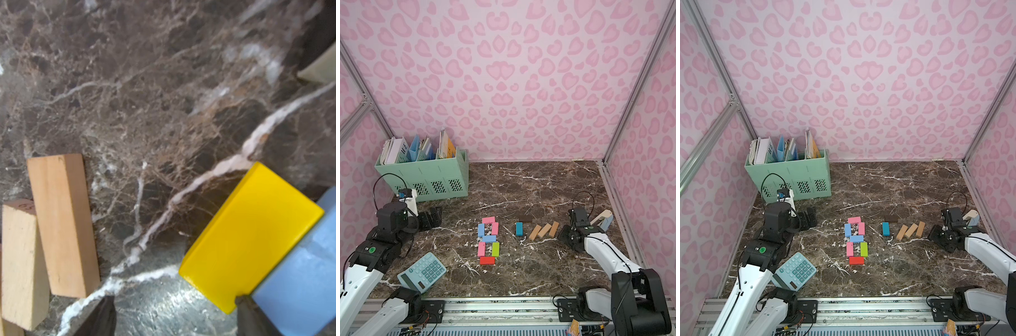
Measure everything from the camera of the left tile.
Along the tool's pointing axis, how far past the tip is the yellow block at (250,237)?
0.008 meters
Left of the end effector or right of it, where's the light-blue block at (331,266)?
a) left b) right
b
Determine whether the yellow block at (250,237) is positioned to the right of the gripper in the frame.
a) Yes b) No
a
